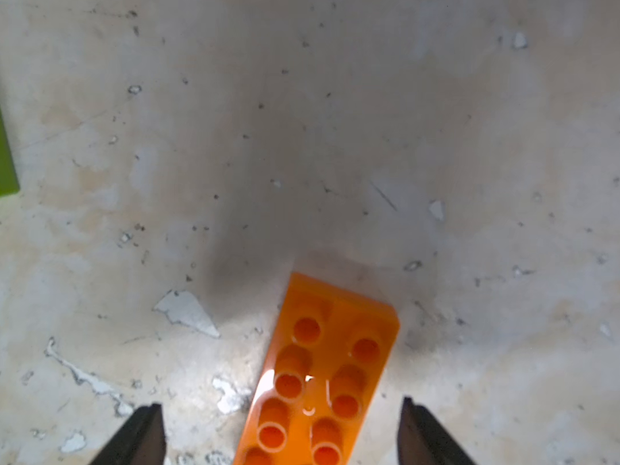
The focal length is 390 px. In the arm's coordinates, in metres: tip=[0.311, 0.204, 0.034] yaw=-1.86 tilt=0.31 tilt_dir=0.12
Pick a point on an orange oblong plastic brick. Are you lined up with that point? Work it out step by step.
Orange oblong plastic brick: at (334, 339)
Where the gripper would land: (273, 393)
Gap right in the image ≈ 0.016 m
Gap up in the image ≈ 0.016 m
Image right, in the arm's axes = (cos(yaw), sin(yaw)) = (cos(-1.86), sin(-1.86)) = (-0.285, -0.958)
Image up, in the arm's axes = (-sin(yaw), cos(yaw)) = (0.958, -0.285)
Move = gap right · image right + gap up · image up = 0.016 · (-0.285, -0.958) + 0.016 · (0.958, -0.285) = (0.011, -0.020) m
New position = tip + move = (0.311, 0.204) + (0.011, -0.020) = (0.322, 0.184) m
Length of the move = √(0.011² + (-0.020)²) = 0.023 m
Lined up (within 0.02 m)? 0.023 ≥ 0.02, so no
